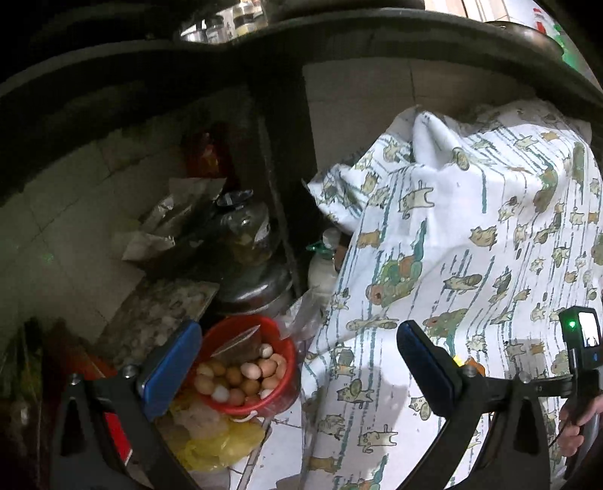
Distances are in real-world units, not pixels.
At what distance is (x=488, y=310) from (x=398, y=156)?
284 mm

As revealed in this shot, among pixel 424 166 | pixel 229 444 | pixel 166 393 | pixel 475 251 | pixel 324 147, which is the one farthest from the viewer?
pixel 324 147

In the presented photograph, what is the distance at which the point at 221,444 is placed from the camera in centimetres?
31.6

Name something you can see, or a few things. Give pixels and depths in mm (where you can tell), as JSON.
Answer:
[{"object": "glass jar", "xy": [245, 234]}, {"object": "yellow wrapper", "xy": [458, 362]}, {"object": "dark counter", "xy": [339, 38]}, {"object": "yellow plastic bag", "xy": [211, 445]}, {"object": "metal pot", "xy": [256, 294], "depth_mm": 520}]

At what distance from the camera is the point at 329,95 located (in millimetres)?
517

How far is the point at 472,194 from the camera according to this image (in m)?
0.176

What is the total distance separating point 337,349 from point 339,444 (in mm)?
150

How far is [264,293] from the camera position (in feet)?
1.733

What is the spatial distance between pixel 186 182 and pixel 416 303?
61.8 centimetres

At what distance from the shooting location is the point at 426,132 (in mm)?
256

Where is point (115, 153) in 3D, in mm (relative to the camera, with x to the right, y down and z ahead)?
(-491, -270, 427)

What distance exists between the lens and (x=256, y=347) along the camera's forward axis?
505 millimetres

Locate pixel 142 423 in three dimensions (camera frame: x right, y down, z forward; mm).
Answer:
(-46, 49, 42)

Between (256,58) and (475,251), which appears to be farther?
(256,58)

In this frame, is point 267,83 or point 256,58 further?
point 267,83

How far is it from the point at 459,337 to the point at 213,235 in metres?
0.477

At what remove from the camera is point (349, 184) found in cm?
34.4

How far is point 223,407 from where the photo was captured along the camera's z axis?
0.358m
